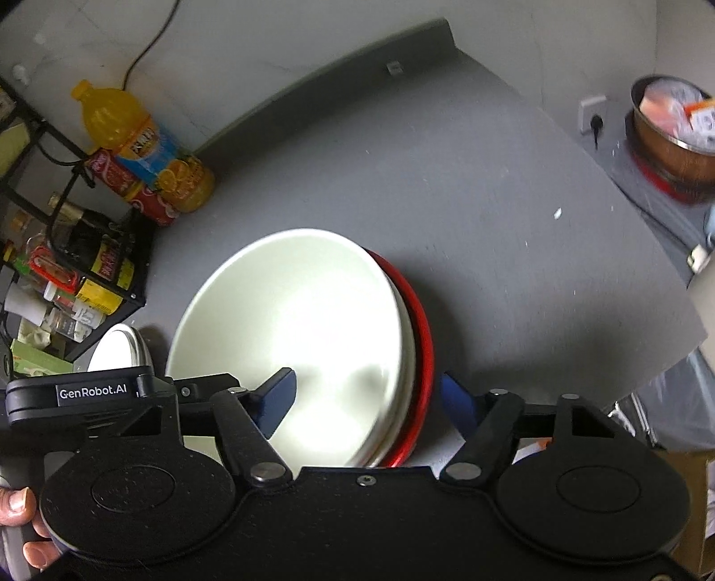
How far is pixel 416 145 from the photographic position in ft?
0.96

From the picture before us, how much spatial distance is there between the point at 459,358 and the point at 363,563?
167mm

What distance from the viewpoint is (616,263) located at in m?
0.17

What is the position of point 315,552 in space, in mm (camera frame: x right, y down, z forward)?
(-7, 37, 38)

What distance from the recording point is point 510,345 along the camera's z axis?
0.600 feet

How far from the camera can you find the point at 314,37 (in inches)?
13.36

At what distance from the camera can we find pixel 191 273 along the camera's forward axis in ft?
1.21

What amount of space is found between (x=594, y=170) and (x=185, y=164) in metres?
0.48

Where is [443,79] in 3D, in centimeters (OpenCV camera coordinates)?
(9.1, -25.6, 33.0)

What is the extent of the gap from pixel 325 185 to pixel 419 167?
0.10m

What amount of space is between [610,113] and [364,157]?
61.1 centimetres

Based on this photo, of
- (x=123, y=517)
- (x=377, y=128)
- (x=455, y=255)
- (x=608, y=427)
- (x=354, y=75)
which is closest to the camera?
(x=123, y=517)

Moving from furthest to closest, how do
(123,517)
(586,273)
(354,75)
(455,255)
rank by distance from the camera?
(354,75), (455,255), (586,273), (123,517)

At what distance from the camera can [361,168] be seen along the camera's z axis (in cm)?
31.0

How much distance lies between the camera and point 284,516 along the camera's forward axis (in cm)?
4.5

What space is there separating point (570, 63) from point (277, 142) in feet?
1.73

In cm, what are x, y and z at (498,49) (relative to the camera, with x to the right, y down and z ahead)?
(20.3, -37.8, 38.2)

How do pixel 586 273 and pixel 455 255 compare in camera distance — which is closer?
pixel 586 273

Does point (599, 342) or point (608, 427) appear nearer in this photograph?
point (608, 427)

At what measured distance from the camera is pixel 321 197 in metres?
0.32

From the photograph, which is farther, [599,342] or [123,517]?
[599,342]

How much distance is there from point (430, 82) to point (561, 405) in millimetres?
384

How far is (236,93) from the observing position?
0.38m
